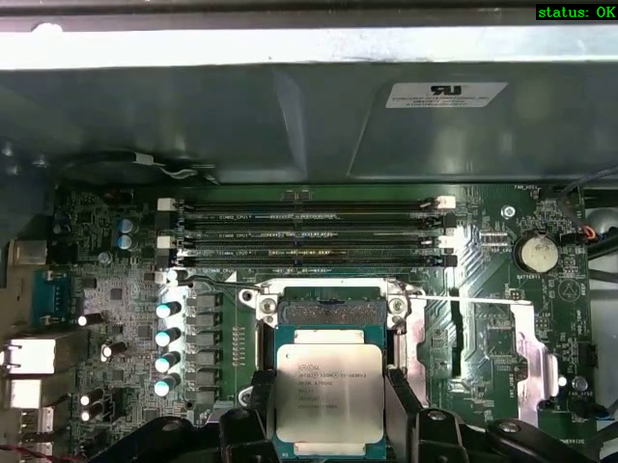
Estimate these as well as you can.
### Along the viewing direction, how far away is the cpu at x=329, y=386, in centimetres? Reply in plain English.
In this image, the depth of the cpu at x=329, y=386 is roughly 15.1 centimetres.

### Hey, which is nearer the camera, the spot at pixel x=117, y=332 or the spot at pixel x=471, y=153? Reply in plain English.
Out of the spot at pixel x=117, y=332 and the spot at pixel x=471, y=153, closest to the camera is the spot at pixel x=471, y=153.

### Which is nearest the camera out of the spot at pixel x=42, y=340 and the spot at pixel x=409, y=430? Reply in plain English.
Of the spot at pixel x=42, y=340 and the spot at pixel x=409, y=430, nearest the camera position is the spot at pixel x=409, y=430.

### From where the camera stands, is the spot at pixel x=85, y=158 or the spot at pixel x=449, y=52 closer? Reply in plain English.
Weighing the spot at pixel x=85, y=158 against the spot at pixel x=449, y=52 for camera distance, the nearer is the spot at pixel x=449, y=52.

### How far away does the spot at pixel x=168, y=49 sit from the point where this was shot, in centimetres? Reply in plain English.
The distance between the lens and the spot at pixel x=168, y=49 is 6.9 centimetres.

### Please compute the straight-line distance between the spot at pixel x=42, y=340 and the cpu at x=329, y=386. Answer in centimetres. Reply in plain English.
The estimated distance from the cpu at x=329, y=386 to the spot at pixel x=42, y=340 is 14.3 centimetres.

